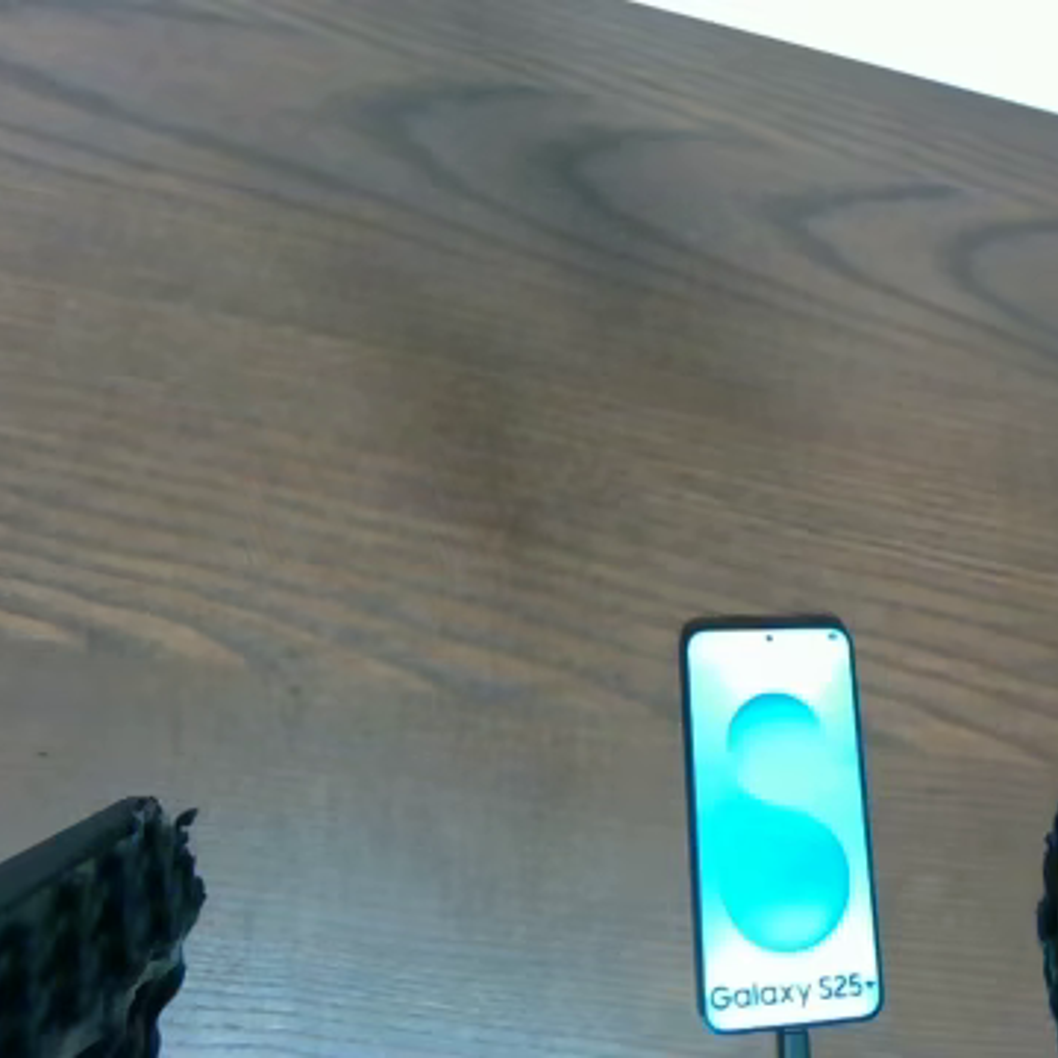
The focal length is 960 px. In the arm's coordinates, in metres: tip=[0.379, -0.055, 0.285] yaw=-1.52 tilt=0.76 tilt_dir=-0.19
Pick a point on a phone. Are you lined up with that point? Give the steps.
Phone: at (786, 927)
Where the gripper would land, going straight down: (454, 819)
Offset right in the picture ≈ 0.132 m
Offset up in the picture ≈ -0.040 m
Picture right, in the arm's axes = (cos(yaw), sin(yaw)) = (cos(-1.52), sin(-1.52)) = (0.051, -0.999)
Picture up, in the arm's axes = (-sin(yaw), cos(yaw)) = (0.999, 0.051)
Move = offset right · picture right + offset up · picture up = 0.132 · (0.051, -0.999) + (-0.040) · (0.999, 0.051) = (-0.033, -0.134) m
New position = tip + move = (0.379, -0.055) + (-0.033, -0.134) = (0.346, -0.189) m
Length of the move = √((-0.033)² + (-0.134)²) = 0.138 m
Lined up (within 0.02 m)? 0.138 ≥ 0.02, so no
